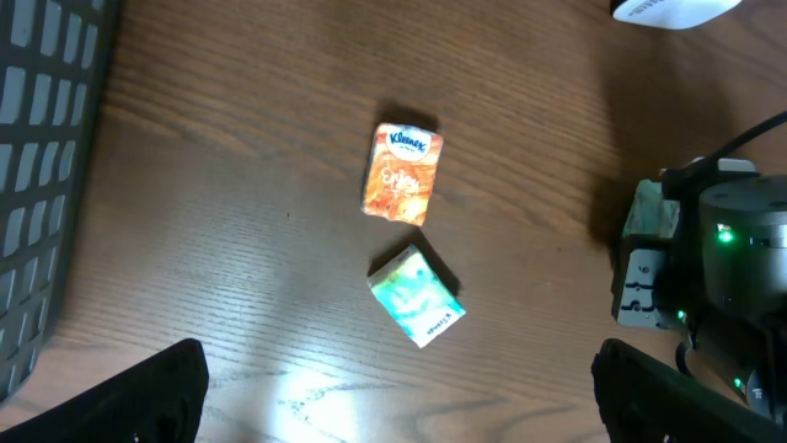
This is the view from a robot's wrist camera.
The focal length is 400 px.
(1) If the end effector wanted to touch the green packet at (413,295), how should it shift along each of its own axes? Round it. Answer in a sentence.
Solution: The TCP reaches the green packet at (413,295) after a tool-frame translation of 1 in right, 5 in down and 8 in forward.
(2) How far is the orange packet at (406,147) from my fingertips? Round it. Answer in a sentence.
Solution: The fingertips are 9 in from the orange packet at (406,147).
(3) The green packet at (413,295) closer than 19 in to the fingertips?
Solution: Yes
